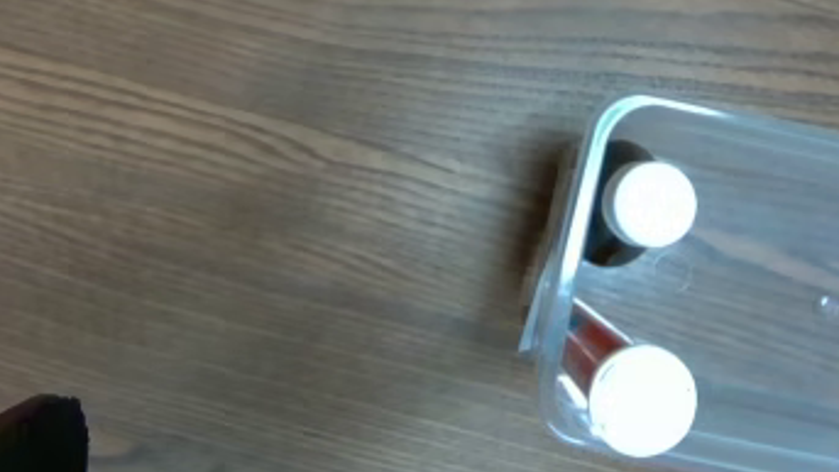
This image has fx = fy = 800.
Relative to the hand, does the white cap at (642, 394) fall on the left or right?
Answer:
Right
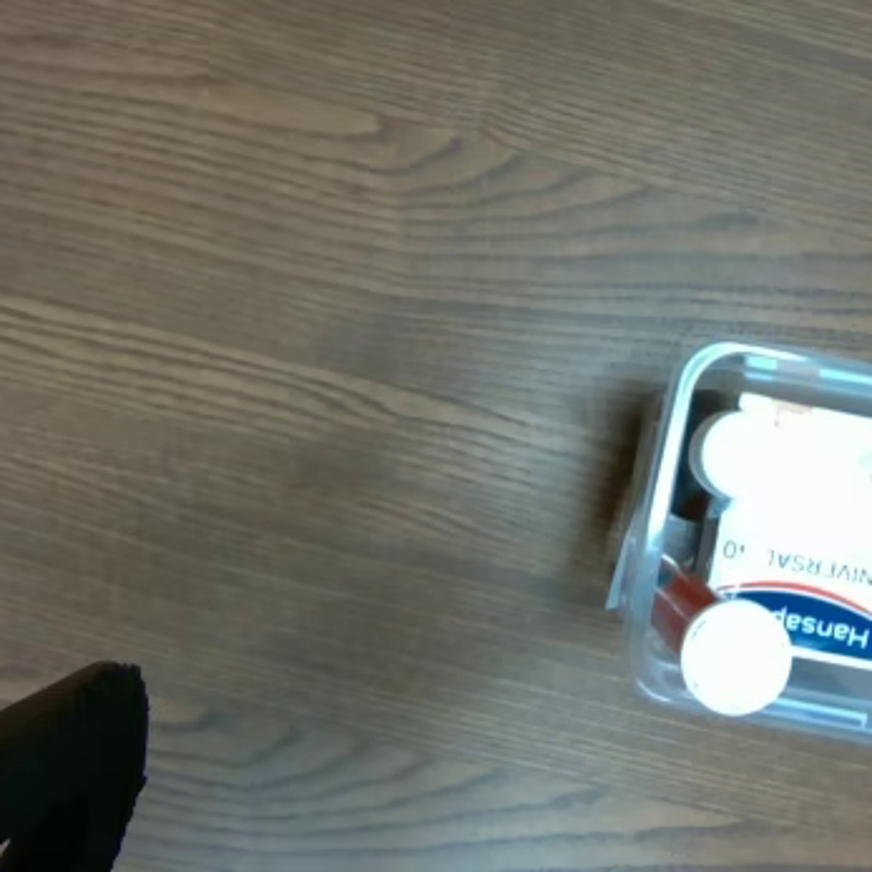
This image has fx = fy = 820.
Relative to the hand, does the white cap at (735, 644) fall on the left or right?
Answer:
Right
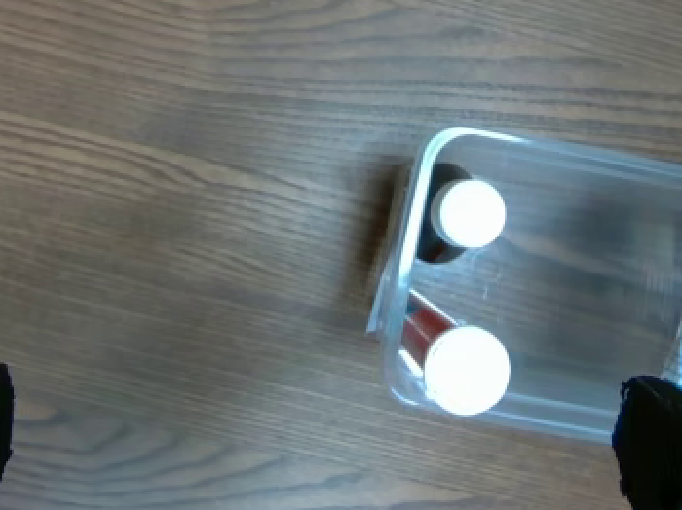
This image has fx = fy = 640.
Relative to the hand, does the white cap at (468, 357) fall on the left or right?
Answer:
Right
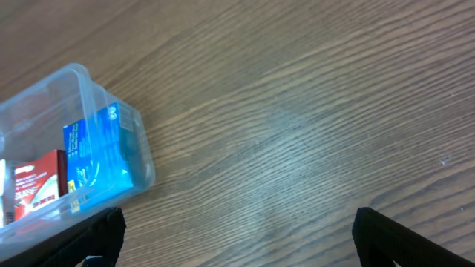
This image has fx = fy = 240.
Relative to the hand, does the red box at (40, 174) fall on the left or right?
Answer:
Left
